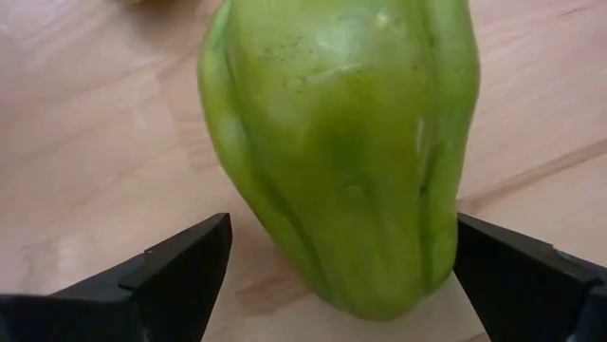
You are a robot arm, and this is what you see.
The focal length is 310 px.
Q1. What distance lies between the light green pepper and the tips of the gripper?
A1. 5.5 centimetres.

